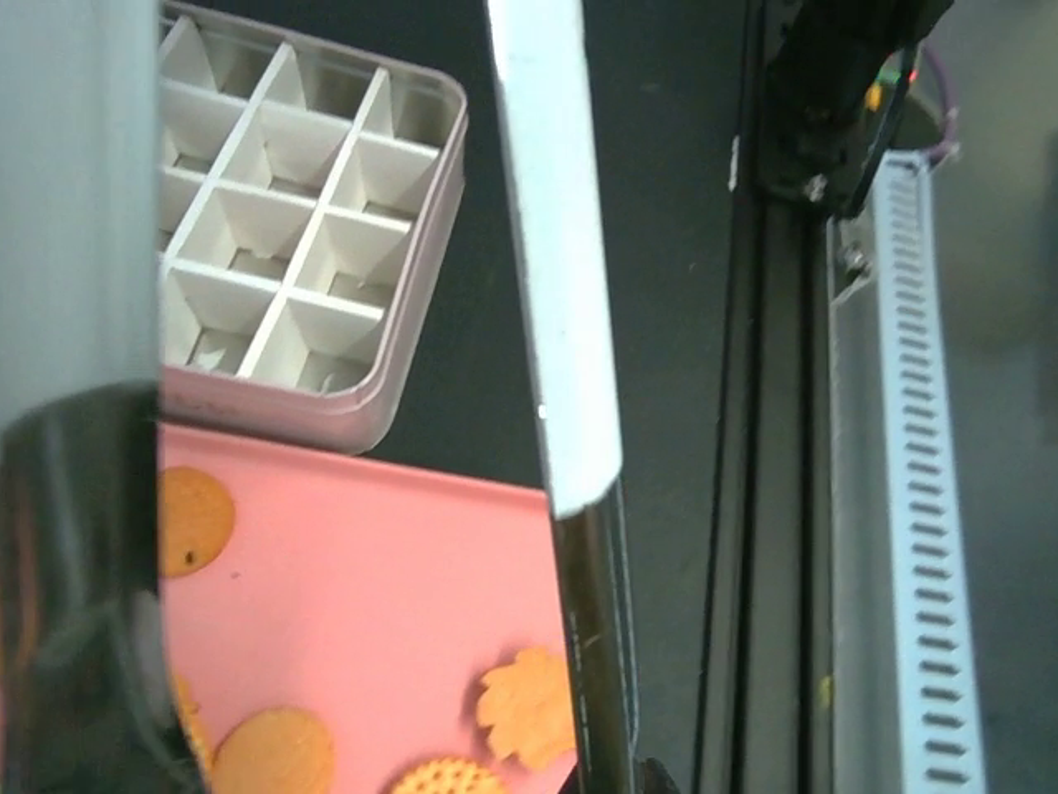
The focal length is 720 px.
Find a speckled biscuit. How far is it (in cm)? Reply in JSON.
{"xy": [199, 505], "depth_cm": 27.8}
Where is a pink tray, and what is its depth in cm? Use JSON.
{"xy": [374, 591], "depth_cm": 28.4}
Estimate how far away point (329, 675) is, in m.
0.268
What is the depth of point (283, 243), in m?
0.310
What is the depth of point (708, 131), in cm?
45.0
